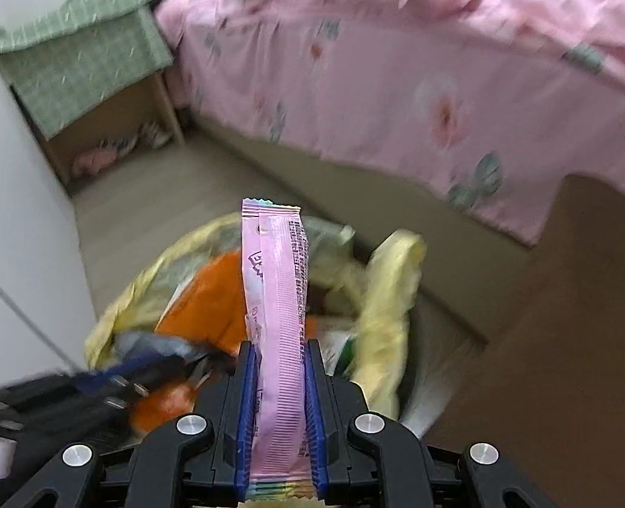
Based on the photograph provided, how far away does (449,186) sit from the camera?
0.55 m

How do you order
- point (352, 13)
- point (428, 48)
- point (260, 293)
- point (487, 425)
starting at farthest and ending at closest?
point (352, 13), point (428, 48), point (487, 425), point (260, 293)

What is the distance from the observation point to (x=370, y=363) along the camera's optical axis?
0.19 m

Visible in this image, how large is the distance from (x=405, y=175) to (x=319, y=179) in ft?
1.04

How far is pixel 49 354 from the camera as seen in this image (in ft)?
1.64

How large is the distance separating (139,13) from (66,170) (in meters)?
0.87

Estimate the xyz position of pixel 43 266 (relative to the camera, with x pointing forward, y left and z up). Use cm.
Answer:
(68.7, 60.4, -2.6)

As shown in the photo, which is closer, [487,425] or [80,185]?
[487,425]

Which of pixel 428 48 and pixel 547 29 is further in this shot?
pixel 428 48

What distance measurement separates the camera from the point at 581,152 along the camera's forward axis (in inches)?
13.16

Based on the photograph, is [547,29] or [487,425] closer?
[487,425]

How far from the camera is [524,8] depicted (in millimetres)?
320

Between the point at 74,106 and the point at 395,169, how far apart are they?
1242 millimetres

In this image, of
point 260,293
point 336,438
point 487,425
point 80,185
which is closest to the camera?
point 336,438

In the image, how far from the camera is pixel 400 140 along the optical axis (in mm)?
596

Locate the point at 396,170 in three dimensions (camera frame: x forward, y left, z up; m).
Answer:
(0.646, -0.152, 0.149)

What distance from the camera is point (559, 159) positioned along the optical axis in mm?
365

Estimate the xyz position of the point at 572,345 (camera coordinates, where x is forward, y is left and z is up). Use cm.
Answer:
(16.3, -14.3, -4.8)

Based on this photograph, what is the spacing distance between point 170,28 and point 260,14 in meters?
0.66

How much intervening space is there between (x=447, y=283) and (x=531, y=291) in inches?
20.18

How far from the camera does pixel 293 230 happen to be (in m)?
0.14

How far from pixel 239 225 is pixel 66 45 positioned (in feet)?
4.36

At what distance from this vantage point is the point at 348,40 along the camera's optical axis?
558 mm
